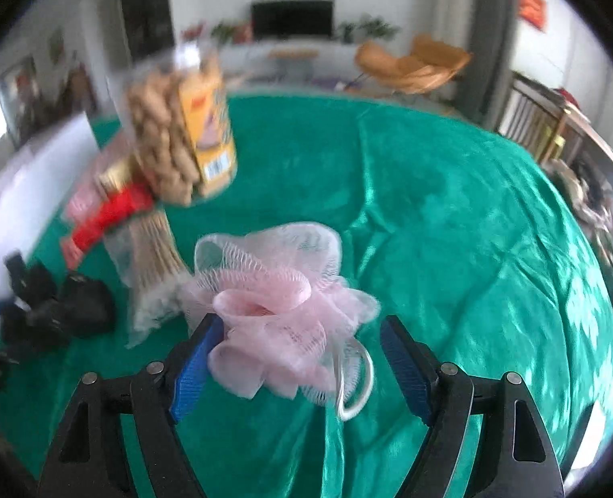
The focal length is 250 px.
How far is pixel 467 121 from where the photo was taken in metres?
1.655

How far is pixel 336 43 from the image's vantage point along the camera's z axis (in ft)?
6.074

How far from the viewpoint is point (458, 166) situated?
27.0 centimetres

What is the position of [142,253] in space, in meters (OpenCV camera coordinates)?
(-0.119, 0.003, 0.152)

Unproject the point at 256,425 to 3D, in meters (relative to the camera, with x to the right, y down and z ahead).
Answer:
(-0.027, 0.099, 0.112)

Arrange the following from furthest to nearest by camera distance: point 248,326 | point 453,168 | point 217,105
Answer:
point 453,168
point 217,105
point 248,326

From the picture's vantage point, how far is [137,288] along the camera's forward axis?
0.131 metres

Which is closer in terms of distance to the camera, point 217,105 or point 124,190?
point 217,105

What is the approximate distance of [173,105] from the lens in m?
0.138

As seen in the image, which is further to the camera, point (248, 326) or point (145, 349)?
point (145, 349)

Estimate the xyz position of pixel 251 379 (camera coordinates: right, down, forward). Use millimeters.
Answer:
(-26, 63, 105)

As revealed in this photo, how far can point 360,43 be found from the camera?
1.814 m

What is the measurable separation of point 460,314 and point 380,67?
1.755 metres

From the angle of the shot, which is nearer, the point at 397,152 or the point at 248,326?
the point at 248,326

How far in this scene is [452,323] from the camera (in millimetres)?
149

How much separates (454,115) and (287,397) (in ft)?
7.882

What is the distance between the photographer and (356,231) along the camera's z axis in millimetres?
197

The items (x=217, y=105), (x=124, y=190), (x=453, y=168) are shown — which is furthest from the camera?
(x=453, y=168)

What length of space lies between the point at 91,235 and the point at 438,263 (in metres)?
0.317

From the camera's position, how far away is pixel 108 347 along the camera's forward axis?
12.9 cm

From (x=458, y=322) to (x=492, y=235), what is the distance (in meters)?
0.115

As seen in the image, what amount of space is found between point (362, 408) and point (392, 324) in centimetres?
6.3
